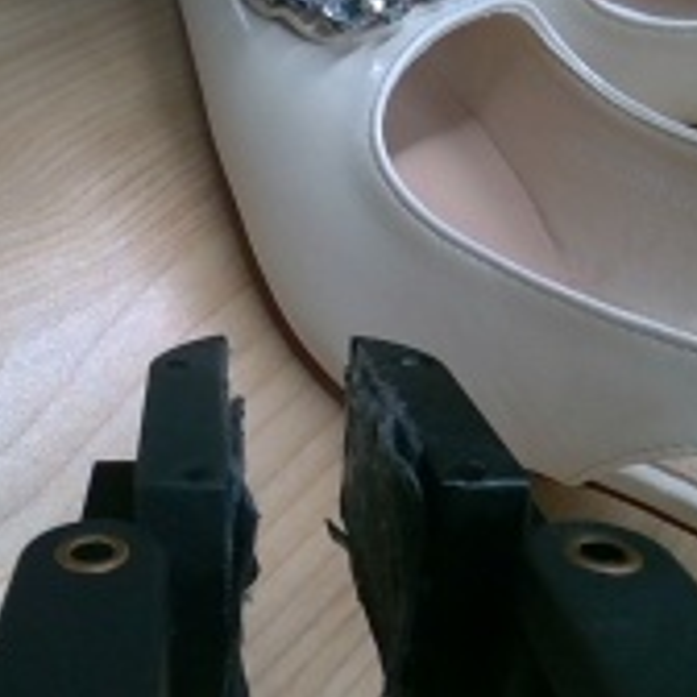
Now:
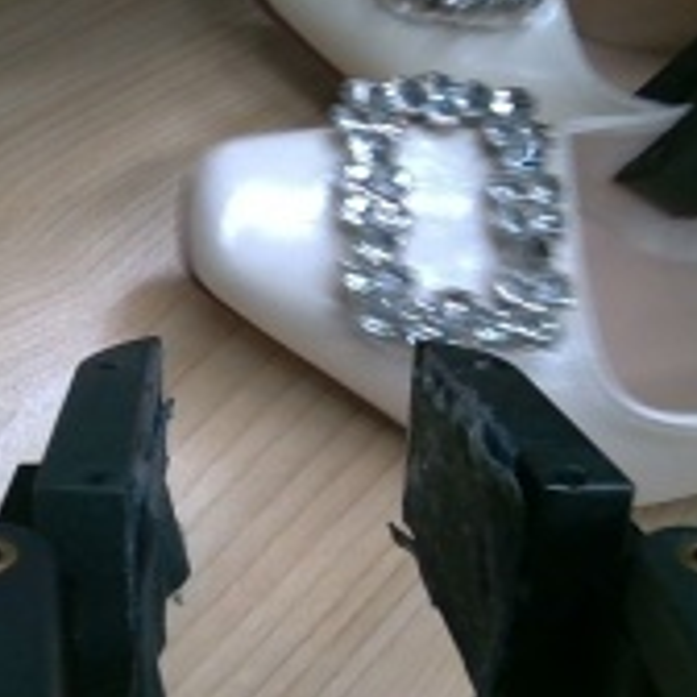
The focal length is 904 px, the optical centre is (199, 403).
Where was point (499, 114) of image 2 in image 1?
moved
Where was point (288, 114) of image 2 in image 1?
hidden
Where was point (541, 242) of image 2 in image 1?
moved
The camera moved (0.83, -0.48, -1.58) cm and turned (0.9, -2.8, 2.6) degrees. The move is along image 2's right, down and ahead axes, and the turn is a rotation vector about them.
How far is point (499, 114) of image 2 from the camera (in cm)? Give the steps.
Same point in image 1: it moved, so can't triangulate
Estimated depth ≈ 17.1 cm
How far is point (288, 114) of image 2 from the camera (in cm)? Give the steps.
Same point in image 1: hidden, so can't triangulate
Estimated depth ≈ 22.6 cm
